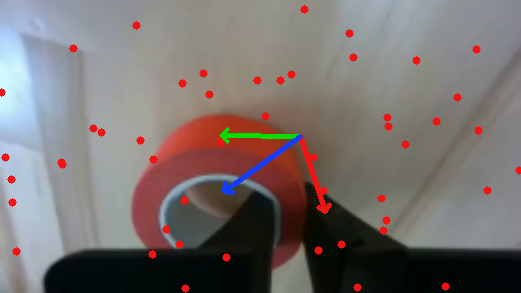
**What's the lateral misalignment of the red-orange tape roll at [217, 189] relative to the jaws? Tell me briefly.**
Around 0.028 m left.

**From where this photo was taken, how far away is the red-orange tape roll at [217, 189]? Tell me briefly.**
I'd estimate 0.107 m.

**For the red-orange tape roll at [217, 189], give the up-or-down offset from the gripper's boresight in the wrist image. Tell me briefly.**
0.003 m up.

